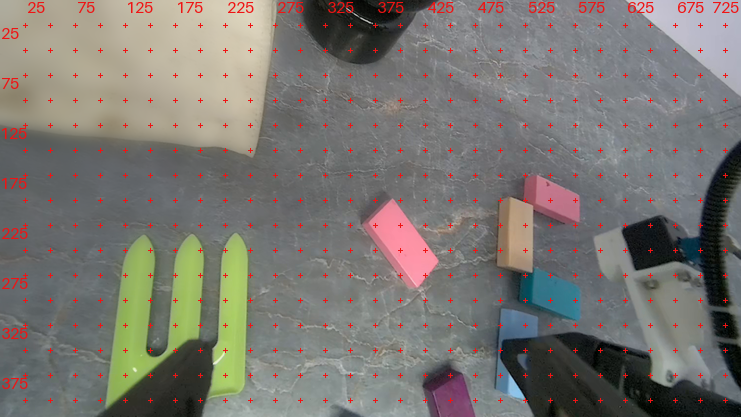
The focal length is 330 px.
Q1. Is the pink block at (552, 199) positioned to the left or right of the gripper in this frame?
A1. With respect to the fingers, the pink block at (552, 199) is located on the right.

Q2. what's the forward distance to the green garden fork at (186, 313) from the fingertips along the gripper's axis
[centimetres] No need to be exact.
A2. The approach-axis offset between the TCP and the green garden fork at (186, 313) is 8 centimetres.

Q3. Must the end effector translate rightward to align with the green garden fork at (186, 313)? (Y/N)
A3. N

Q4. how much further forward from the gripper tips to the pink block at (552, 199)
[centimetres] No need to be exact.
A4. Counting only the direction the gripper points, the pink block at (552, 199) is ahead of the jaw tips by 22 centimetres.

